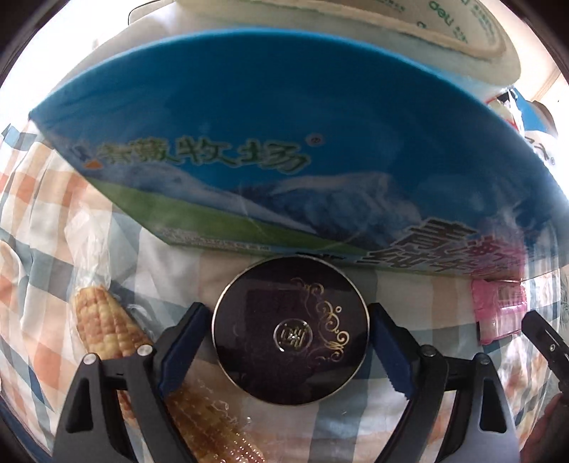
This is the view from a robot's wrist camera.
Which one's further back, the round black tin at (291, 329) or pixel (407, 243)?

The round black tin at (291, 329).

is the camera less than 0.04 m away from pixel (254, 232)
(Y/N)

N.

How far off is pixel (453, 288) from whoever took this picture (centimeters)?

11.4 cm.

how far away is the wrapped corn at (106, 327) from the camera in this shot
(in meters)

0.077 m.

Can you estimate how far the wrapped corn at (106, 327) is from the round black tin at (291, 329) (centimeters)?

9.5 cm.

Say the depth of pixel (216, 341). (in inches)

3.4 in.

